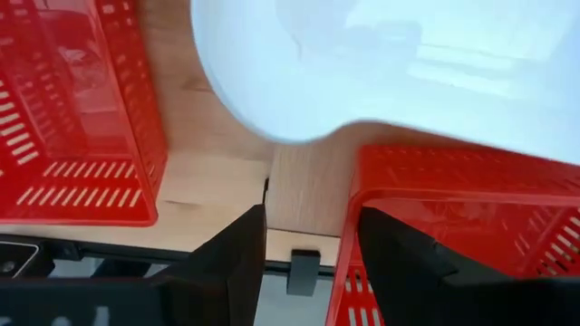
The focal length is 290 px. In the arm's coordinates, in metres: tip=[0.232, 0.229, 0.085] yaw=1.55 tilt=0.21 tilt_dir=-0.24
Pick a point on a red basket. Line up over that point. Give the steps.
Red basket: pixel (83, 148)
Where the gripper would land: (313, 146)
Offset right in the image: about -0.161 m
Offset up in the image: about -0.027 m
Image right, in the arm's axes = (cos(yaw), sin(yaw)) = (cos(1.55), sin(1.55)) = (0.021, 1.000)
Image up, in the arm's axes = (-sin(yaw), cos(yaw)) = (-1.000, 0.021)
Move = offset right * image right + offset up * image up = -0.161 * (0.021, 1.000) + (-0.027) * (-1.000, 0.021) = (0.024, -0.162) m
Goal = tip + move = (0.232, 0.229) + (0.024, -0.162) = (0.256, 0.067) m
Length of the move = sqrt(0.024^2 + (-0.162)^2) = 0.164 m
Lined up already (within 0.02 m)? 0.164 >= 0.02, so no
